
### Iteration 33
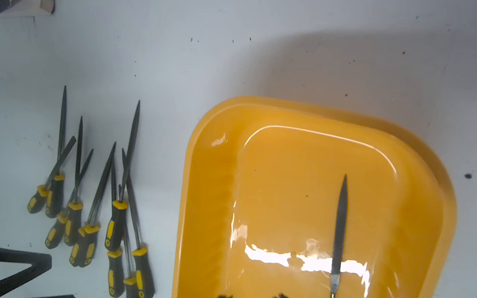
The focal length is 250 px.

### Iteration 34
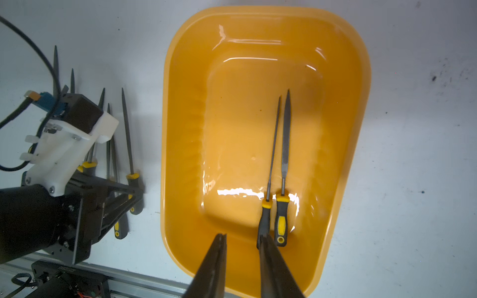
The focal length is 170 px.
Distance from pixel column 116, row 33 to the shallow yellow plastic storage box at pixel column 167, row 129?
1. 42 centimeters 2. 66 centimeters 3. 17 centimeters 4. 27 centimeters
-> 3. 17 centimeters
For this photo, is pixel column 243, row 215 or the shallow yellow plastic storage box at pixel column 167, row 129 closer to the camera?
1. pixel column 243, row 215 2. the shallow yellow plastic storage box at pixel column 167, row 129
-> 2. the shallow yellow plastic storage box at pixel column 167, row 129
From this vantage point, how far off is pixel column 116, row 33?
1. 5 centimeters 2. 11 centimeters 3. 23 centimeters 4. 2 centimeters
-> 3. 23 centimeters
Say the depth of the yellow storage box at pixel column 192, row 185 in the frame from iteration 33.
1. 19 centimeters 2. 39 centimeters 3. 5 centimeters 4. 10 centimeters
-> 1. 19 centimeters
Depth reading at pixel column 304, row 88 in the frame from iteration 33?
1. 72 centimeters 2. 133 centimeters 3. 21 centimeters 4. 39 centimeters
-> 3. 21 centimeters
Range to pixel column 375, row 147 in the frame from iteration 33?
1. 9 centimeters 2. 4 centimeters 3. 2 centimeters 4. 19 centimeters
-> 4. 19 centimeters
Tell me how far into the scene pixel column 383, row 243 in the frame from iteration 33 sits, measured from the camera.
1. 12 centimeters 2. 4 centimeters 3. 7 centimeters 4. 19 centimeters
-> 4. 19 centimeters
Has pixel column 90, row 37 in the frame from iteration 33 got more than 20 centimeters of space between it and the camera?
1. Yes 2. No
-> 1. Yes
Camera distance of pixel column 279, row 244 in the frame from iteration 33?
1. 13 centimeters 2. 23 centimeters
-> 2. 23 centimeters
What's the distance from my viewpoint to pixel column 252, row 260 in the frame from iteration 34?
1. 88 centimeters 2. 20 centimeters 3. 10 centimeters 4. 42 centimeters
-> 2. 20 centimeters
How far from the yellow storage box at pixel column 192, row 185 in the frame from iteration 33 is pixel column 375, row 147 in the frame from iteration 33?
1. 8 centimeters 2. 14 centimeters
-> 2. 14 centimeters
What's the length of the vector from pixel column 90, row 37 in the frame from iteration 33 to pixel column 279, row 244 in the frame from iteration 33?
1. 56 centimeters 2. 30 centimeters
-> 2. 30 centimeters
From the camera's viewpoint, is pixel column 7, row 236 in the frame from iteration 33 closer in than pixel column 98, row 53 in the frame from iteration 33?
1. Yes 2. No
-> 2. No
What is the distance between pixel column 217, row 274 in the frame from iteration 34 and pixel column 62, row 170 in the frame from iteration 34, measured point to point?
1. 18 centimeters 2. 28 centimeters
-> 1. 18 centimeters
